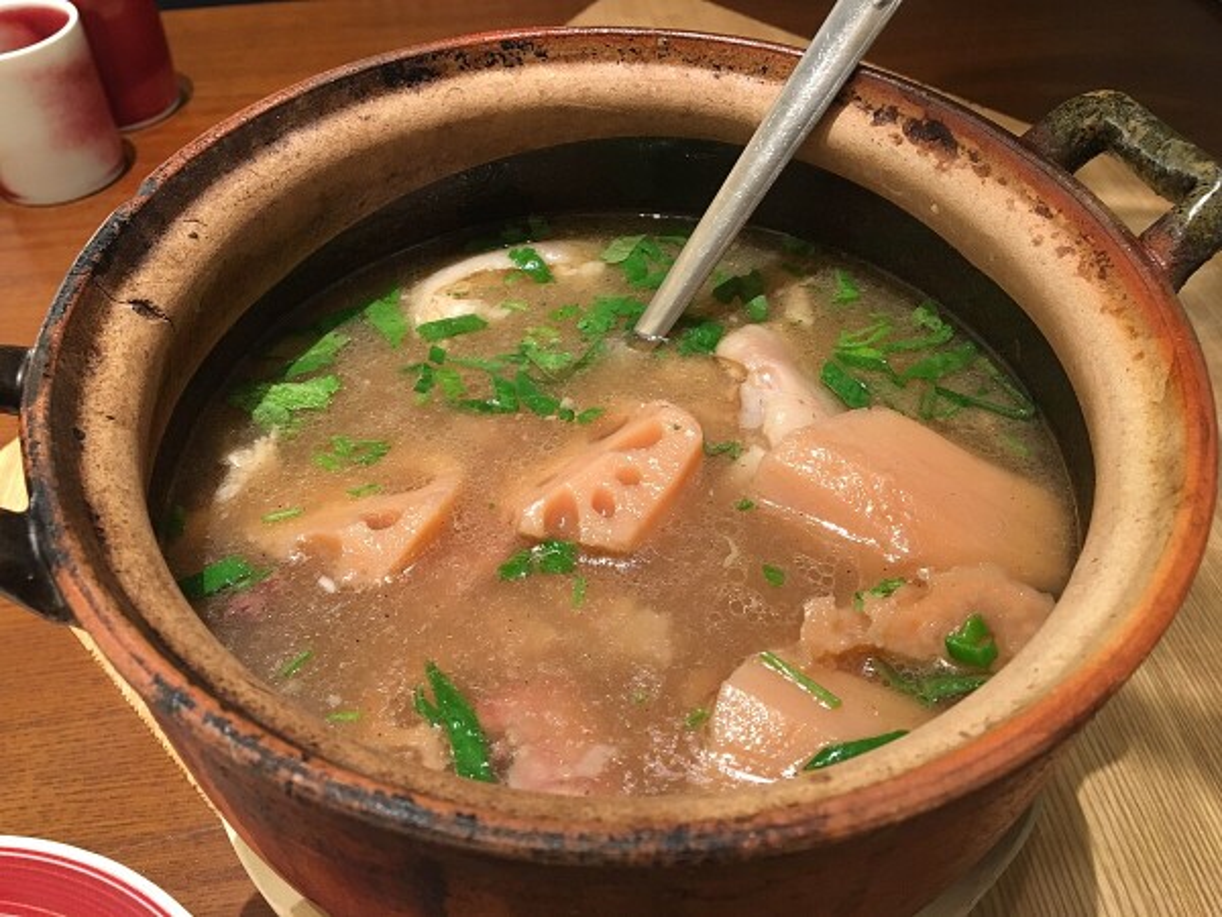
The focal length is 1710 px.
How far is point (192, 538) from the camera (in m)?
0.447
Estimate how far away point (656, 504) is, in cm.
44.2
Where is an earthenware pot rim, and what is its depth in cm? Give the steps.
Position in the image: (587, 820)
Edge pixels: (49, 551), (1190, 575)
Size in pixels = sqrt((1190 - 49)**2 + (575 - 551)**2) = 1141 px
Real size ~ 22.1 cm
Depth = focal length * real size / size in pixels = 1710 * 22.1 / 1141 = 33.1 cm
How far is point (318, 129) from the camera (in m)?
0.471
